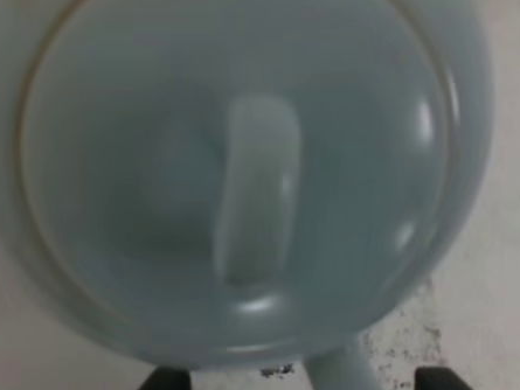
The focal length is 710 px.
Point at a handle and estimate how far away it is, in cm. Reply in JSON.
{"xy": [263, 167], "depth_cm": 13.9}
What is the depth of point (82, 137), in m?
0.14
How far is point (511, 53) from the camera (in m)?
0.16
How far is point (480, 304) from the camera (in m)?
0.18
